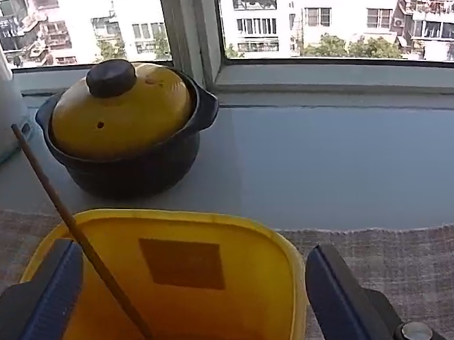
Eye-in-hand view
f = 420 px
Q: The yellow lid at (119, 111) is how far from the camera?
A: Roughly 39.4 cm.
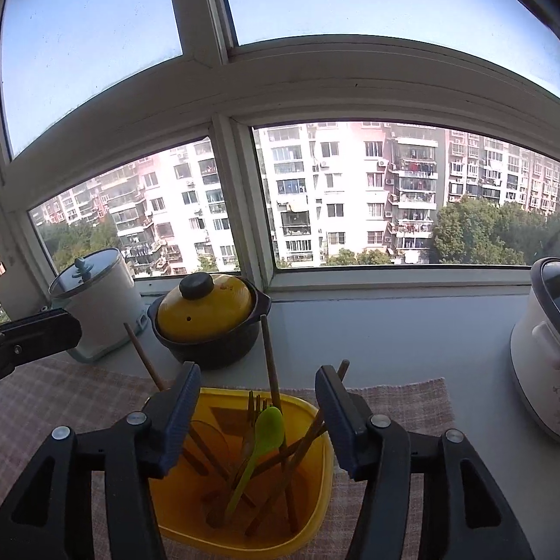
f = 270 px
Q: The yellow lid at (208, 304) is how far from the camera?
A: Roughly 36.0 cm.
